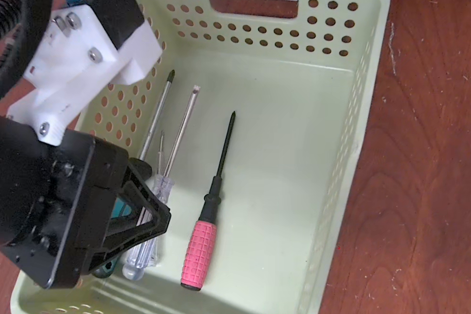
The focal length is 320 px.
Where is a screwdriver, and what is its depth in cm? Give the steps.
Location: (200, 250)
Endpoints: (189, 288), (235, 117)
Span in pixels = sqrt((235 - 189)^2 + (288 - 117)^2) = 177 px
True span ≈ 15.6 cm
Distance from the camera = focal length * true span / span in pixels = 320 * 15.6 / 177 = 28.2 cm
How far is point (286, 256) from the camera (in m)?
0.276
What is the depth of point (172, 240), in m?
0.303
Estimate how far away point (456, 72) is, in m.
0.281
